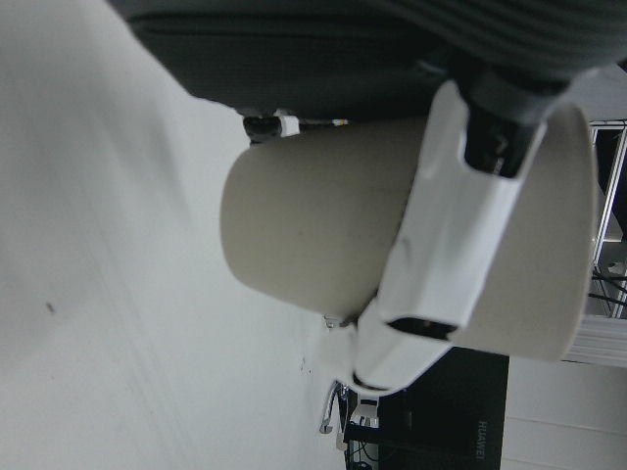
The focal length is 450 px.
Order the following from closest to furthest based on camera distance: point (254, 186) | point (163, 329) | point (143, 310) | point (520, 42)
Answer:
point (520, 42), point (254, 186), point (143, 310), point (163, 329)

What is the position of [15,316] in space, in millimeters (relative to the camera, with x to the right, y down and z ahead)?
(-145, 41, 219)

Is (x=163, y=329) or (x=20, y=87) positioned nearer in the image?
(x=20, y=87)

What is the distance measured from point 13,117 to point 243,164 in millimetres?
140

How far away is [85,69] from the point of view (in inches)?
9.82

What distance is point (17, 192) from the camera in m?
0.216

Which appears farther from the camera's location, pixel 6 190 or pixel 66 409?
pixel 66 409

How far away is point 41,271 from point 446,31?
9.07 inches

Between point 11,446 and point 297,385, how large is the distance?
0.440 metres

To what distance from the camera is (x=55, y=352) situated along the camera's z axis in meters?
0.242

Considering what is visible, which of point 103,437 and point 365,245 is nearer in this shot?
point 365,245

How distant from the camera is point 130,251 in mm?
294

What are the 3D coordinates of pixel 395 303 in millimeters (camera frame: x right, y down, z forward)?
(18, 16, 100)

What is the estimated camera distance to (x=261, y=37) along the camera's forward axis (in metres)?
0.092

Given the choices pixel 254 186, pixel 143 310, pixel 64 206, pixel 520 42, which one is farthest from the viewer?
pixel 143 310

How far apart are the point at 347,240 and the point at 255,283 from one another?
0.126 feet

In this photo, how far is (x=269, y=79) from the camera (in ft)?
0.338

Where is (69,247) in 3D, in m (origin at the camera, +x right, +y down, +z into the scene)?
(-0.134, 0.008, 0.247)

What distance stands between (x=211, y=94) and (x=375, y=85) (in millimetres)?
41

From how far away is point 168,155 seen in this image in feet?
1.063

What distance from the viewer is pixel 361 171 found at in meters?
0.123

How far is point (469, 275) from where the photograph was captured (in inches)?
3.66

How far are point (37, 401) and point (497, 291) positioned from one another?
237 millimetres
